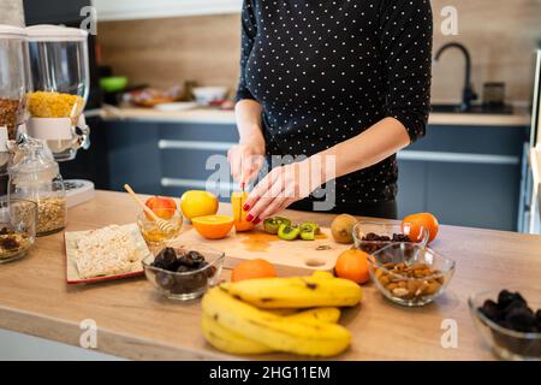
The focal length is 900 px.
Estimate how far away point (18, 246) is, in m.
1.468
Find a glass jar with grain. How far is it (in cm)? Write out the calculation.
Pixel: (39, 183)
Edge pixels: (22, 137), (55, 231)
Size in pixels = sqrt((55 - 22)^2 + (231 - 137)^2) = 100 px
Actual size: about 18.0 cm
Distance from the camera = focal length * actual size / size in pixels = 900 * 18.0 / 100 = 162.0 cm
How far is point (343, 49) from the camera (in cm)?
167.6
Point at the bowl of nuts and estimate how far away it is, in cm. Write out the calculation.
Pixel: (410, 273)
Edge pixels: (369, 267), (450, 278)
Size in pixels = sqrt((450 - 369)^2 + (278 - 267)^2) = 82 px
Actual size: about 11.6 cm
Distance from the camera = focal length * actual size / size in pixels = 900 * 11.6 / 82 = 127.3 cm
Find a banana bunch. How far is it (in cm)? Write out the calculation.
Pixel: (280, 319)
Edge pixels: (202, 319), (357, 302)
Size in pixels = sqrt((357 - 202)^2 + (319 - 302)^2) = 156 px
Actual size: about 20.0 cm
Distance from the camera = focal length * actual size / size in pixels = 900 * 20.0 / 156 = 115.4 cm
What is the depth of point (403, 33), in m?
1.572
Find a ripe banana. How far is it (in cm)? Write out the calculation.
Pixel: (274, 327)
Edge pixels: (202, 304), (345, 348)
Size in pixels = sqrt((345 - 202)^2 + (348 - 304)^2) = 150 px
Actual size: about 19.0 cm
Distance from the camera = focal length * actual size / size in pixels = 900 * 19.0 / 150 = 114.0 cm
